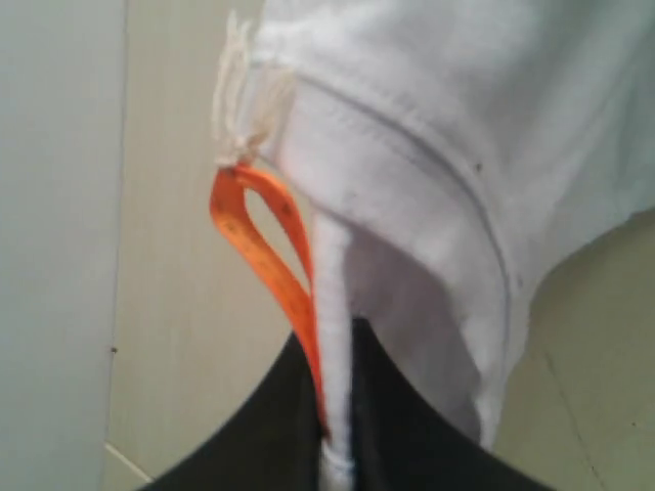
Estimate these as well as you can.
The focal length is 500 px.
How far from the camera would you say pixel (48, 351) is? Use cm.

In this image, the depth of pixel (48, 351) is roughly 45.2 cm.

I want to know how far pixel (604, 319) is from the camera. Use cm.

Pixel (604, 319) lies at roughly 27.5 cm from the camera.

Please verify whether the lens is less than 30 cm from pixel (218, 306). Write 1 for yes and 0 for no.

0

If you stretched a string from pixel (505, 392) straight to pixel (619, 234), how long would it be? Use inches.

distance from pixel (505, 392) to pixel (619, 234) is roughly 4.4 in

